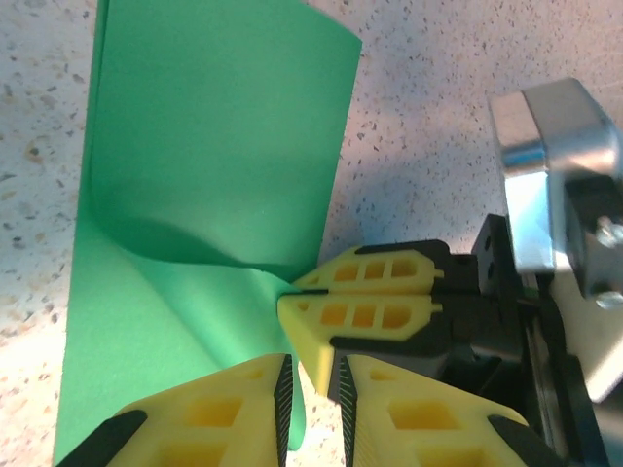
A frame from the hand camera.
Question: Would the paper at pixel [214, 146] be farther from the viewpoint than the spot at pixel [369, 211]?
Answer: No

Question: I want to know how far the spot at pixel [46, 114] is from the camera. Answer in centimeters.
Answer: 10.3 cm

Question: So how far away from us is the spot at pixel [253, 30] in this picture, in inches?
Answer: 5.3 in

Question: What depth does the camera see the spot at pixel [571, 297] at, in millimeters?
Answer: 119 mm

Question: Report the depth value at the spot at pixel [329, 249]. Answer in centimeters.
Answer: 17.8 cm

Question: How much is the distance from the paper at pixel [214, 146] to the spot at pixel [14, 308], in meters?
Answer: 0.078 m

